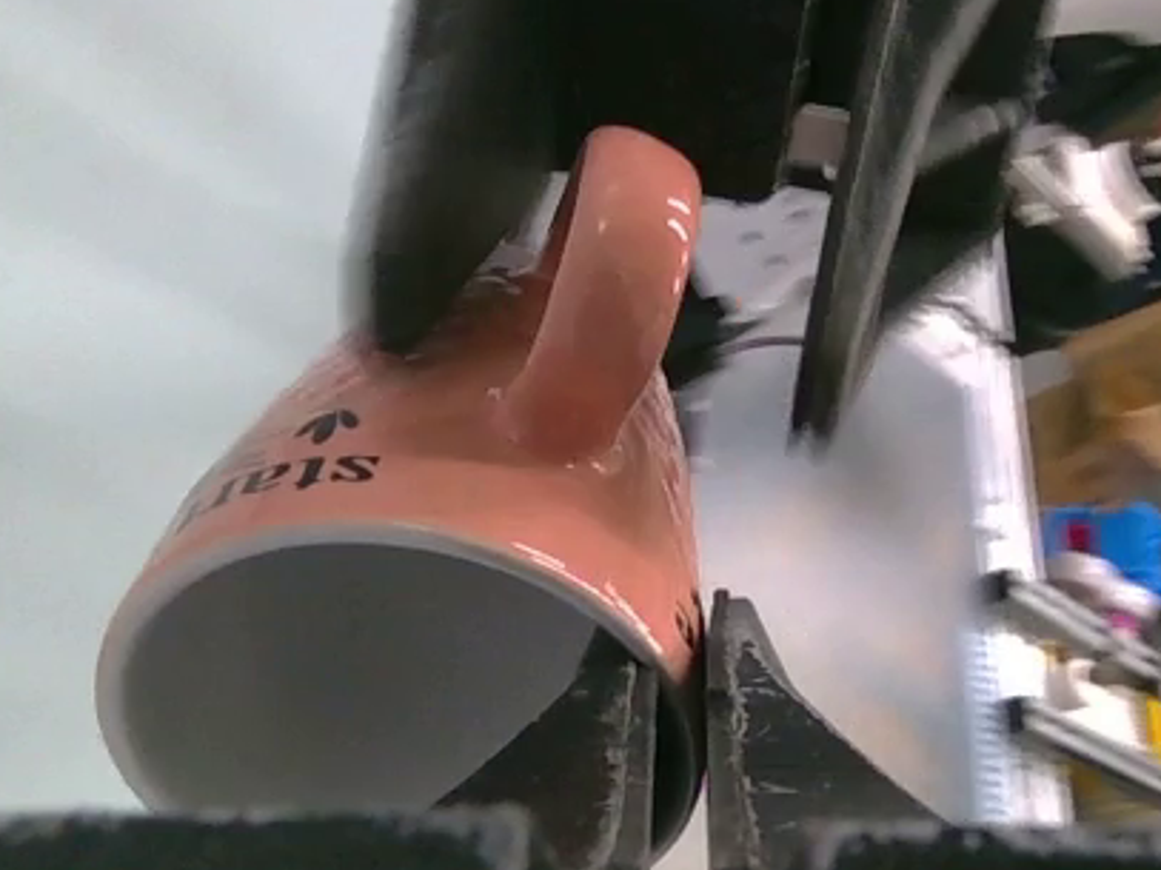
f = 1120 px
[request] If this photo were flipped top-to-bottom, on which side of centre would the tan mug be: right or left?
[reply] Left.
[request] To crop this photo so the tan mug is cut out but the handle stays in, which side should be trimmed: right or left?
[reply] Left.
